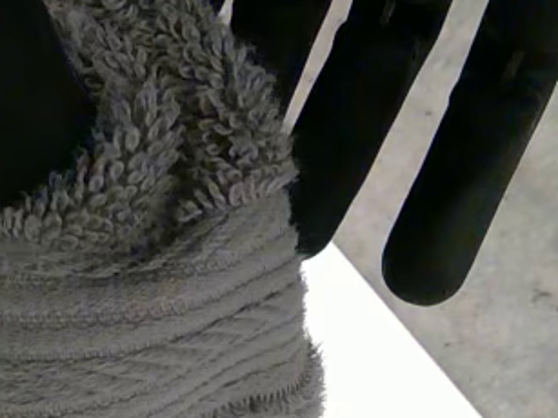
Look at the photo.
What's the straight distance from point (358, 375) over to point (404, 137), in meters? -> 0.223 meters
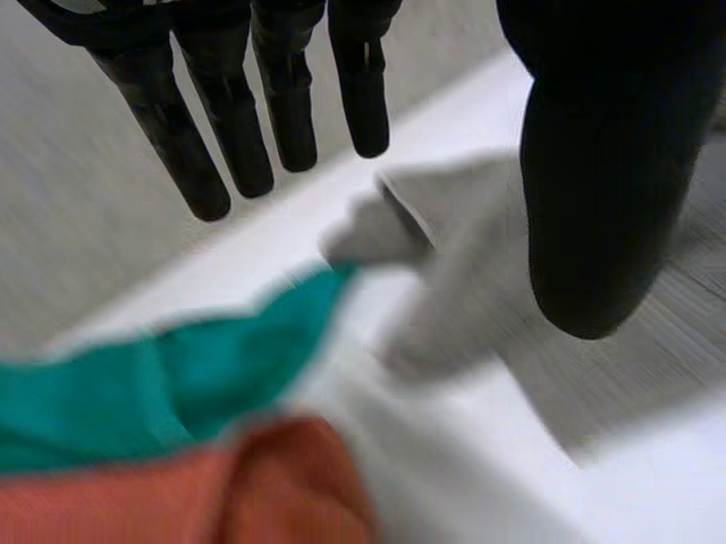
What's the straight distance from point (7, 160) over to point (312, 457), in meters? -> 0.544 meters
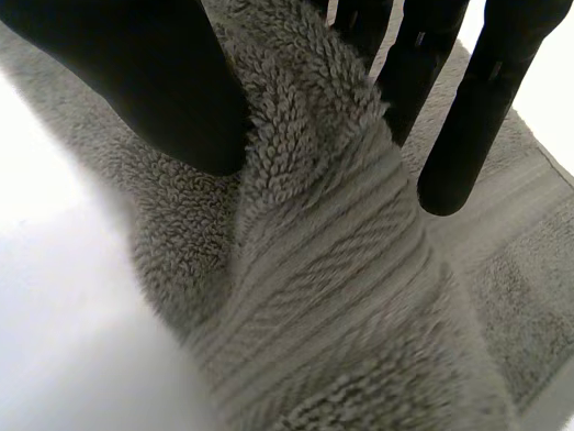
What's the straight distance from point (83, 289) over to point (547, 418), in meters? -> 0.200 meters
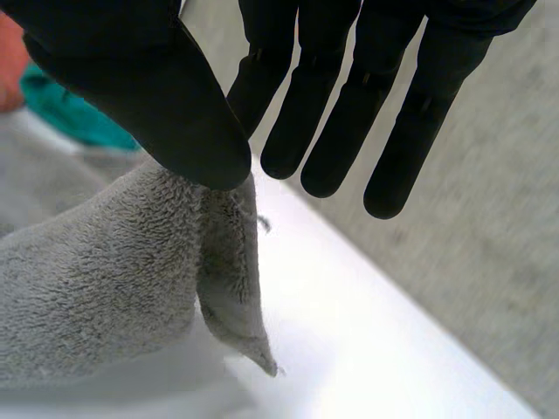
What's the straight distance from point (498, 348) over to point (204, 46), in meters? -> 0.898 meters
